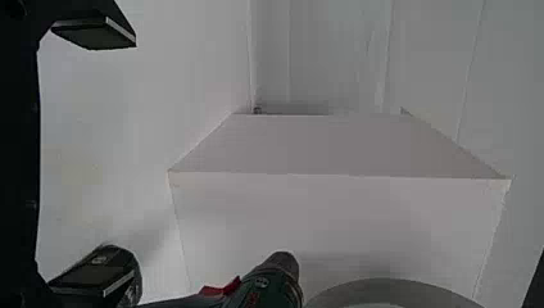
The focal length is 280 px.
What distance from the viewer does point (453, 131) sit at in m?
0.851

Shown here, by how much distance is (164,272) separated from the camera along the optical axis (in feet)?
1.157

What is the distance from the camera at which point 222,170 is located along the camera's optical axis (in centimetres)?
35.6

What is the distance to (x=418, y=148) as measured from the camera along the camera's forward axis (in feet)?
1.308

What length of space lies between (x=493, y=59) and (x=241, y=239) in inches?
34.04

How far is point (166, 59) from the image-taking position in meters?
0.354

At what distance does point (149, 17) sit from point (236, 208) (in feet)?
0.822

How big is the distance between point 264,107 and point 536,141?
832mm

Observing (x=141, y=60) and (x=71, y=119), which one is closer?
(x=71, y=119)

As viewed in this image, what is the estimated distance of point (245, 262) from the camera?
1.286 ft

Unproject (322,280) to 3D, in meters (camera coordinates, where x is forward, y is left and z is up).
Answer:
(0.387, -0.072, -0.175)

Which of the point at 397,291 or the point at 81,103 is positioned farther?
the point at 397,291

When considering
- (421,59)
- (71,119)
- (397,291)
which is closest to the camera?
(71,119)

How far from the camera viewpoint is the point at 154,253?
330 millimetres

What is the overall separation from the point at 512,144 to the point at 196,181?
96.7 cm

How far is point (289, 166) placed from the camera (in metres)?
0.359

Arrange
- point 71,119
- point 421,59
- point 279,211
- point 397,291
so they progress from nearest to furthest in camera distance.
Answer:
point 71,119 → point 397,291 → point 279,211 → point 421,59

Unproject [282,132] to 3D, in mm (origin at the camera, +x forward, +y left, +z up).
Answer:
(495, -21, 41)

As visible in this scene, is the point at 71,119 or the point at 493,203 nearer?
the point at 71,119

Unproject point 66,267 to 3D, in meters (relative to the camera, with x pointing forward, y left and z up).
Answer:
(0.209, 0.157, -0.085)

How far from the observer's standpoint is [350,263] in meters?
0.371

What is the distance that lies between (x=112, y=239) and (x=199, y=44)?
333mm

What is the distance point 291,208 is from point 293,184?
3.4 cm
